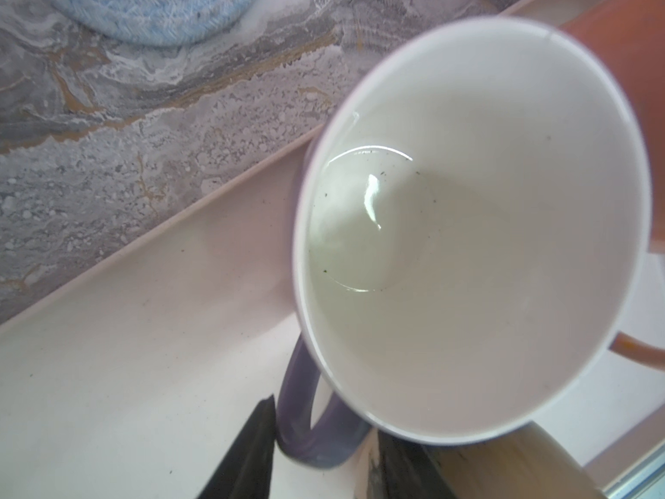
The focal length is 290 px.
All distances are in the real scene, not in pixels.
Between point column 543, row 440 and point column 69, row 26, the distance is 24 cm.
Along the camera's viewing axis, point column 247, row 355 is 15 cm out.
Seen from the camera, point column 69, row 26 lies at a depth of 11 cm.
Point column 543, row 440 lies at roughly 12 cm from the camera.
The actual distance between point column 247, row 355 and point column 381, row 36 is close to 16 cm.
The distance between the lens and point column 381, row 36 is 14 cm.
Point column 43, row 443 is at a depth of 13 cm.
